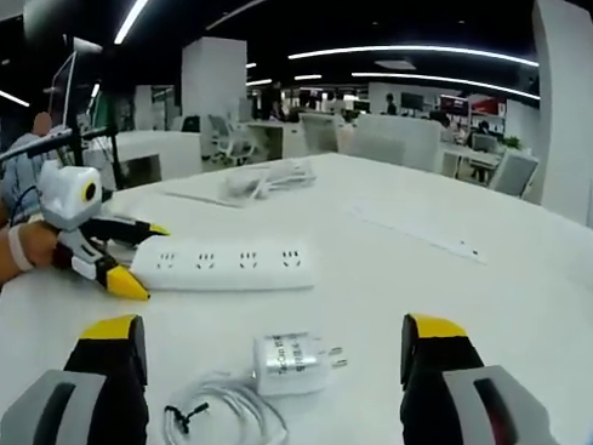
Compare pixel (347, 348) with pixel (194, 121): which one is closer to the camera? pixel (347, 348)
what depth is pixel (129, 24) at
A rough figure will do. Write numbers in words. two hundred fifty-nine centimetres
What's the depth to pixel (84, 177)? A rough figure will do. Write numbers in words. twenty-two centimetres
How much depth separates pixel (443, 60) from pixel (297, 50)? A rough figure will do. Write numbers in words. ninety-two centimetres
